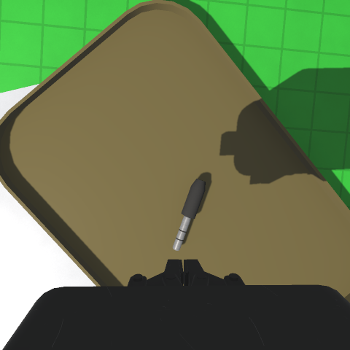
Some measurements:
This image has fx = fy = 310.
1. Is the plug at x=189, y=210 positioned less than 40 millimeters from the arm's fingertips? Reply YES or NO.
NO
